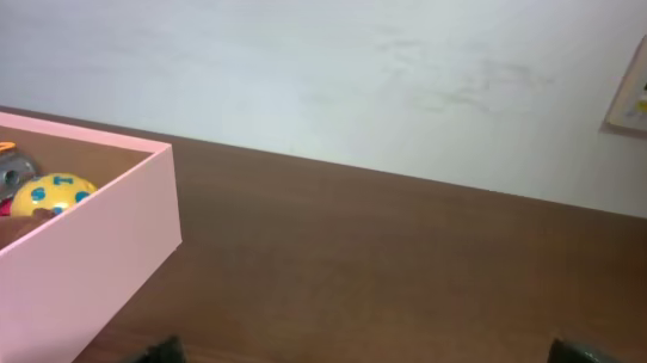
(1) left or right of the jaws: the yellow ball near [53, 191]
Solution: Left.
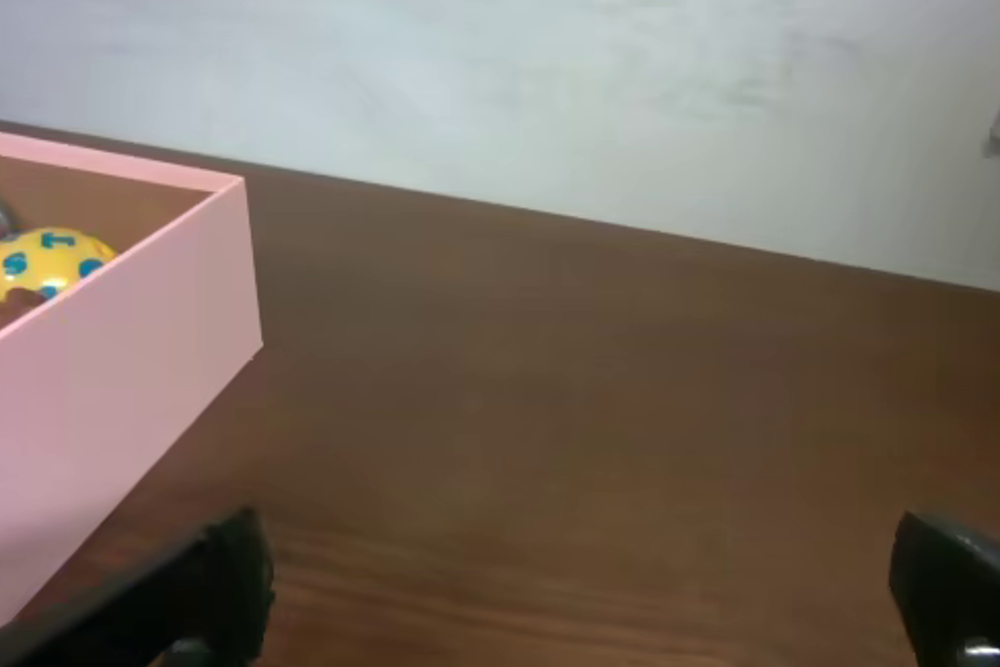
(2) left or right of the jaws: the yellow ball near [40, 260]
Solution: Left.
